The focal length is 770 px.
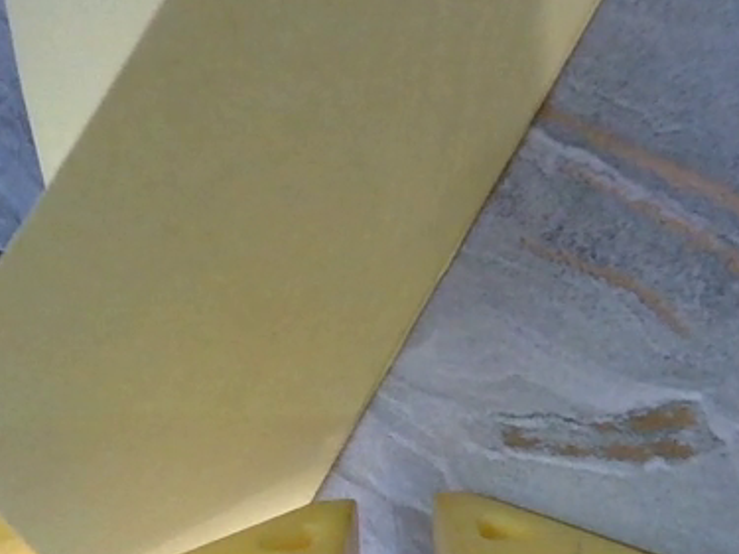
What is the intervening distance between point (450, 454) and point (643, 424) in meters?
0.027

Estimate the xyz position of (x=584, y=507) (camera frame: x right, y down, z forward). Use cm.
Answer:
(2.2, 2.4, 8.1)

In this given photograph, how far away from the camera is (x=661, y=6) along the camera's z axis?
0.062 m

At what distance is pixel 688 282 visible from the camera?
0.067 metres

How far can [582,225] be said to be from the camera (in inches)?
2.86

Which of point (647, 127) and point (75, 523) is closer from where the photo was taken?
point (647, 127)

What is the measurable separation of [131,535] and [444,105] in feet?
0.205

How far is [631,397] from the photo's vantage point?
0.073 meters

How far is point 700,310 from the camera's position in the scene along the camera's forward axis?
66 millimetres

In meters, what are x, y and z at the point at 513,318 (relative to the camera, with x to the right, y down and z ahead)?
(0.015, 0.004, 0.081)

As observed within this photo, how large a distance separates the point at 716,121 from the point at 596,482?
0.125 ft

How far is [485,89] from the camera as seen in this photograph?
0.226 ft

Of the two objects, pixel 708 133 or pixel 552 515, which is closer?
pixel 708 133

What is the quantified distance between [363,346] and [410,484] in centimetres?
2.1

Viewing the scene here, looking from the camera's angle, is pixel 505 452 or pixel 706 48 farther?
pixel 505 452

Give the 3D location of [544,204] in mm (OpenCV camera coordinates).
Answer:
(17, -7, 75)

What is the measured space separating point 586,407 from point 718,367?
0.015 m

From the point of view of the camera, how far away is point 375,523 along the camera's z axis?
106 mm

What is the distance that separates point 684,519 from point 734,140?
0.036 meters

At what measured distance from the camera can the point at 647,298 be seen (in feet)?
0.228

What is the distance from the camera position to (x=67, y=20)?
130 mm
